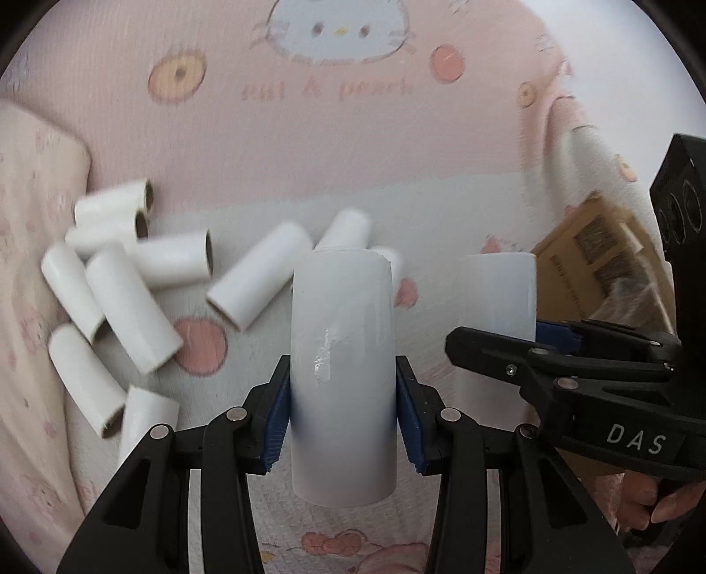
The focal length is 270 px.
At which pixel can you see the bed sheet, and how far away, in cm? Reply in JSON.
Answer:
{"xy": [353, 146], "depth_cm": 29.8}

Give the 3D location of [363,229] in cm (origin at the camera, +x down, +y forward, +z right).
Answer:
(-7.3, 28.9, 1.4)

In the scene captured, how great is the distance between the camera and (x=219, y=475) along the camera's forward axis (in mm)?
51

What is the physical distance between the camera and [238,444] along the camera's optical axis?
2.59 inches

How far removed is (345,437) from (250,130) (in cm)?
31.4

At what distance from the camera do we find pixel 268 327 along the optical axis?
24.5cm

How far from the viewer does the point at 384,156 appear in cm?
31.4

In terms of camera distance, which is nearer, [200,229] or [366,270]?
[366,270]

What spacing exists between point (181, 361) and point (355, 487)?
0.20 meters

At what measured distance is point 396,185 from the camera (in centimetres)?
33.8

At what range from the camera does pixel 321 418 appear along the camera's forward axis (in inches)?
3.53

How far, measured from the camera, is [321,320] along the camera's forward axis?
3.87 inches

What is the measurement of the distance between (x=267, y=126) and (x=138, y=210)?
17.2 cm

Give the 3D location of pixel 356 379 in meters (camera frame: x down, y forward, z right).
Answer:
(0.029, 0.093, 0.002)

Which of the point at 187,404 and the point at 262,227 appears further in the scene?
the point at 262,227

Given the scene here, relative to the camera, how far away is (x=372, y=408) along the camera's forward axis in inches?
3.62

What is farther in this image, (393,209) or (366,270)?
(393,209)

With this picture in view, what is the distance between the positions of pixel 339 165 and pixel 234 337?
232 millimetres
